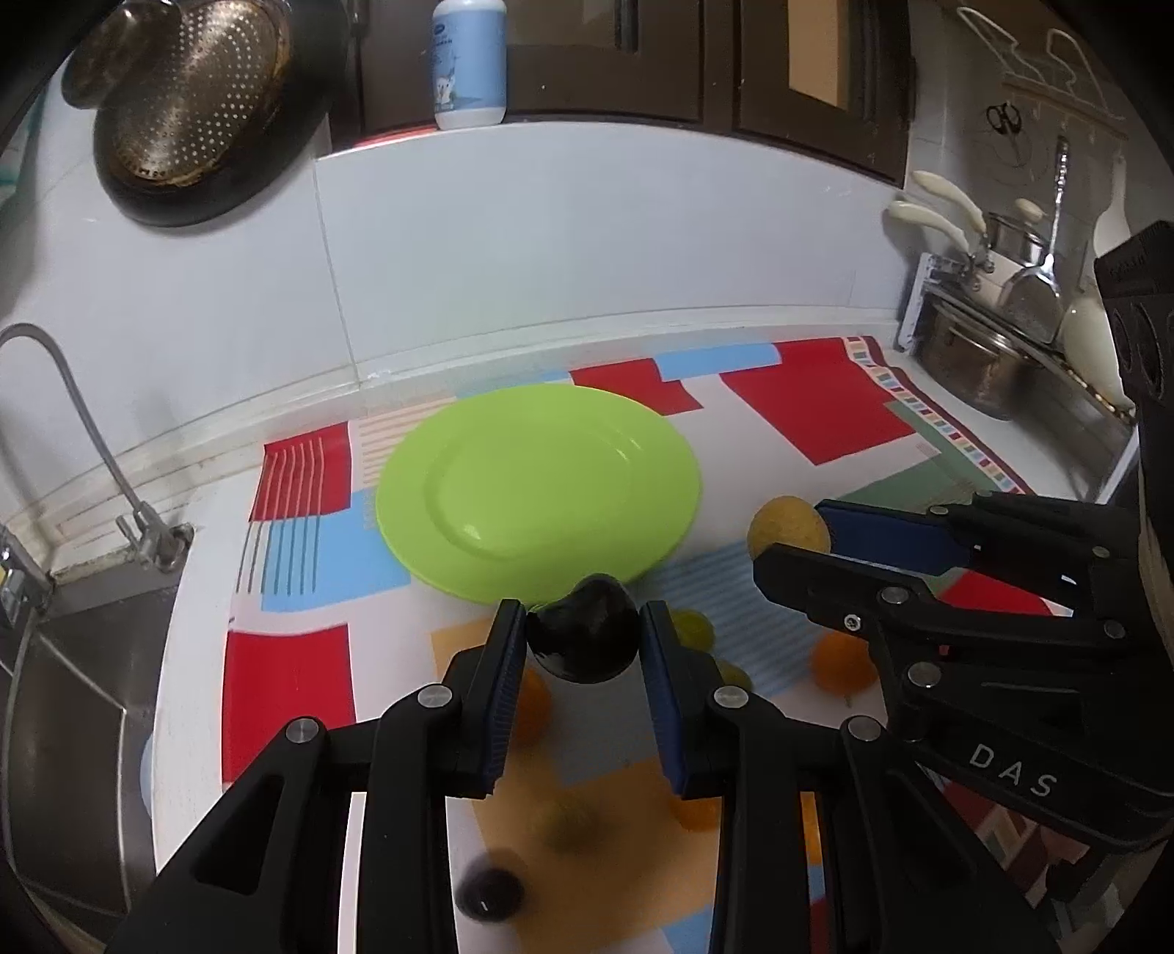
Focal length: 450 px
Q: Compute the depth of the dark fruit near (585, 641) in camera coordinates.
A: Depth: 4.2 inches.
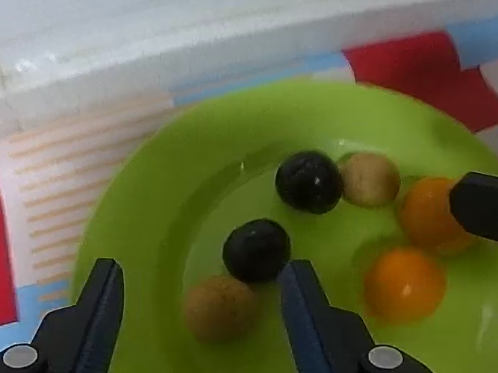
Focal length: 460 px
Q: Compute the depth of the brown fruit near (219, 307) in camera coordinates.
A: Depth: 6.4 inches.
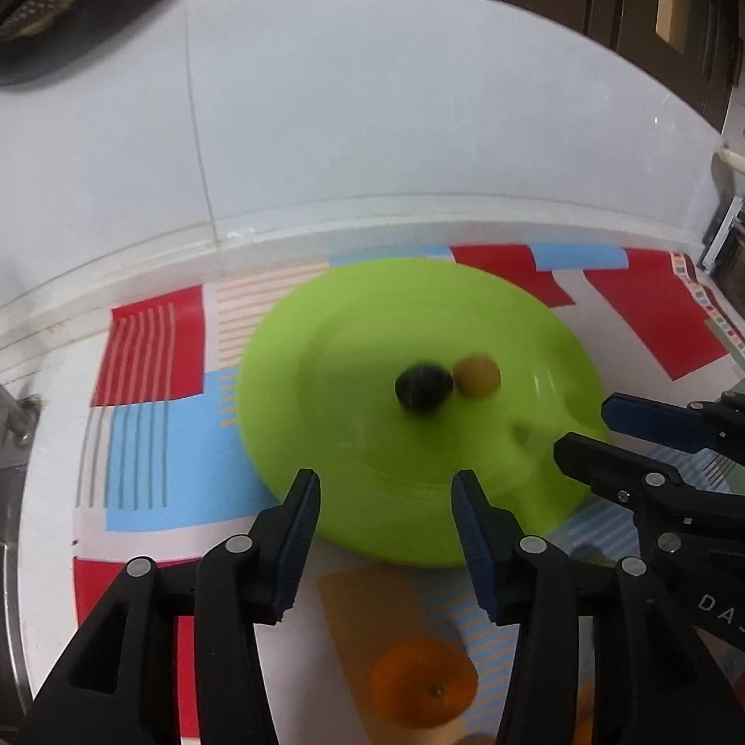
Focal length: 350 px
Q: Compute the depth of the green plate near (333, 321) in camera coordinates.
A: Depth: 8.9 inches.
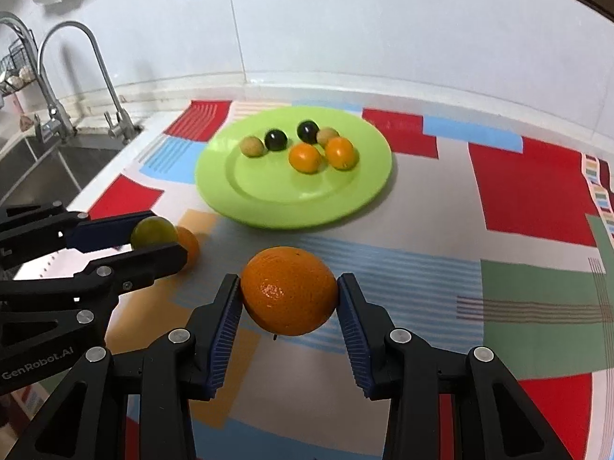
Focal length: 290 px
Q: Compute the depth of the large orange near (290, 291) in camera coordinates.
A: Depth: 4.1 inches.
